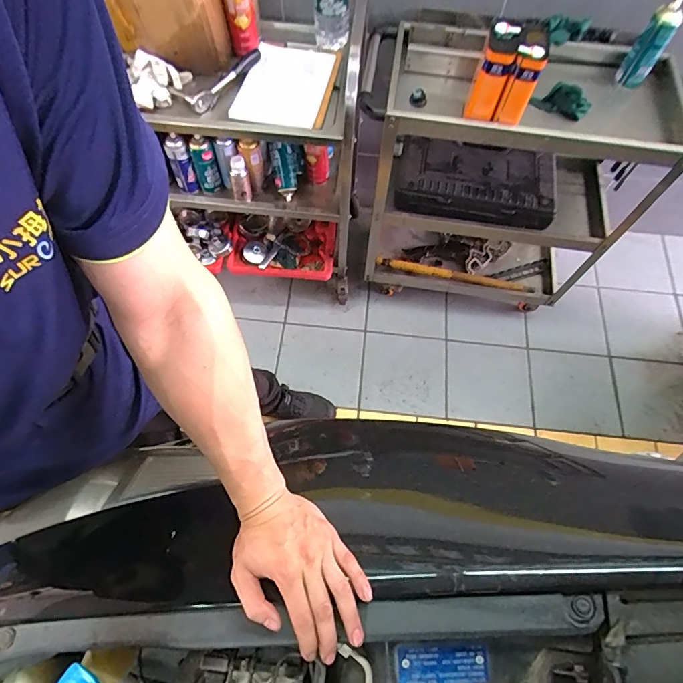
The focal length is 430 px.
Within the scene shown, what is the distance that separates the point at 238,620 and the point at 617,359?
1644 millimetres

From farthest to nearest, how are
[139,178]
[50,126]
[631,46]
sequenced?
[631,46], [139,178], [50,126]

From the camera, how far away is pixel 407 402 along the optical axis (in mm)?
1530

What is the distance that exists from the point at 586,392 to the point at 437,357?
22.00 inches

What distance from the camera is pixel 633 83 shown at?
3.652 feet

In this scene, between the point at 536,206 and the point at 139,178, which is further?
the point at 536,206

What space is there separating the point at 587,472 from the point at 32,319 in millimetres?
706

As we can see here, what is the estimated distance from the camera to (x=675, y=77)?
1.058 m

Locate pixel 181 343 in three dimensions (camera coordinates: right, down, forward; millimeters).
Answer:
(-132, 1, 359)

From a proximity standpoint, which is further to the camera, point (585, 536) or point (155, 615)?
point (585, 536)

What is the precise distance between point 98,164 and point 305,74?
3.766 feet

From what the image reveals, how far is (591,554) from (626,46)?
117.0 centimetres

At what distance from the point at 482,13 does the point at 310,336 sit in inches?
42.95

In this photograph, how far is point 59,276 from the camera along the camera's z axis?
0.908 ft

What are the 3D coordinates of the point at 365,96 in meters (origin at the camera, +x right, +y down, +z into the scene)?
(0.054, -0.559, 0.989)

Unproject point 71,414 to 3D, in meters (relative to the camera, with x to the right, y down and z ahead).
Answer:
(-0.289, 0.078, 0.464)

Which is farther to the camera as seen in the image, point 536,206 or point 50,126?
point 536,206

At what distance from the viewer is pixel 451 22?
3.794 ft

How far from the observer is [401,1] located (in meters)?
1.159

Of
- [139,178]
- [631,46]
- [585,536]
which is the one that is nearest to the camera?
[139,178]

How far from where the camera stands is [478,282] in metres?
1.582

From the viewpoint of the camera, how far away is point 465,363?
5.311 ft

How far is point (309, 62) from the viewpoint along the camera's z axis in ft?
3.888
